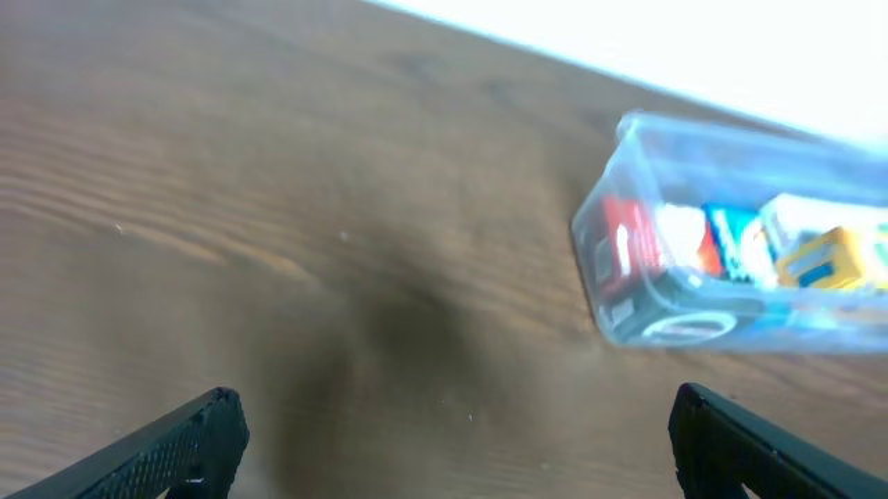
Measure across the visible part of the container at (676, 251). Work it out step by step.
Physical span ≈ 15.9 cm
Edge pixels: (728, 350), (733, 129)
Apparent span = sqrt((733 - 728)^2 + (350 - 129)^2) = 221 px
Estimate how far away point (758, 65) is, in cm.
48.3
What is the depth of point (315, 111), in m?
0.366
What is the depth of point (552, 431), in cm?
26.8
